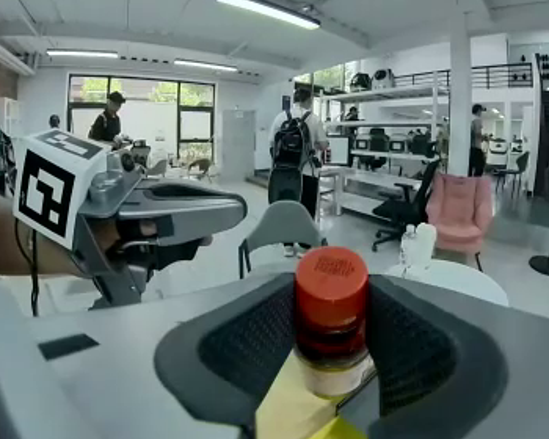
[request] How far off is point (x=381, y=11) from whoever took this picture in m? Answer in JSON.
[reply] {"estimate_m": 1.99}
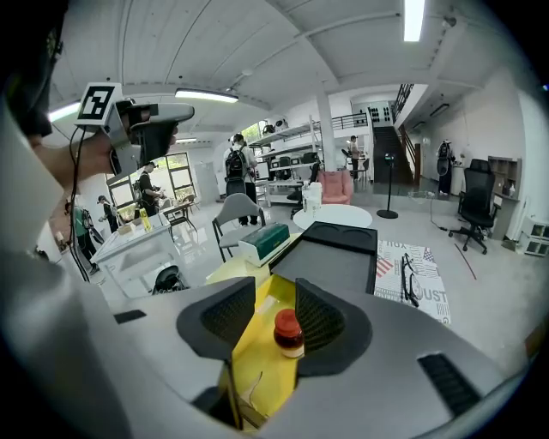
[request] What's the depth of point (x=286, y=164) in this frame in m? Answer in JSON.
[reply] {"estimate_m": 3.00}
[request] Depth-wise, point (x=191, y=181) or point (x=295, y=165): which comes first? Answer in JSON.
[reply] {"estimate": "point (x=295, y=165)"}
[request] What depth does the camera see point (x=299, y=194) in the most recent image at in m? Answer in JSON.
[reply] {"estimate_m": 2.39}
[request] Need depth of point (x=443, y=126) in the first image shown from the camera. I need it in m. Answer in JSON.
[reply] {"estimate_m": 2.27}
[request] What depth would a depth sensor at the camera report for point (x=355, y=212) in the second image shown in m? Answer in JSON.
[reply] {"estimate_m": 0.80}
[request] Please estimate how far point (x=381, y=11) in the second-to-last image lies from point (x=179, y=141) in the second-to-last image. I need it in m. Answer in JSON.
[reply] {"estimate_m": 5.54}
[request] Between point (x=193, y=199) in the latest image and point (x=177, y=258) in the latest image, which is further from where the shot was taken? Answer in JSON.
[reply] {"estimate": "point (x=193, y=199) in the latest image"}
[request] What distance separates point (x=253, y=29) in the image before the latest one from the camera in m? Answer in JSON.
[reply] {"estimate_m": 2.98}
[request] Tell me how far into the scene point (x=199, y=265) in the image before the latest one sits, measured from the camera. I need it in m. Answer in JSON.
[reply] {"estimate_m": 2.67}
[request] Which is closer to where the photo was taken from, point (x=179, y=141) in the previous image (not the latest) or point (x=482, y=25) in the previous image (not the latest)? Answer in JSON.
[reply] {"estimate": "point (x=482, y=25) in the previous image (not the latest)"}
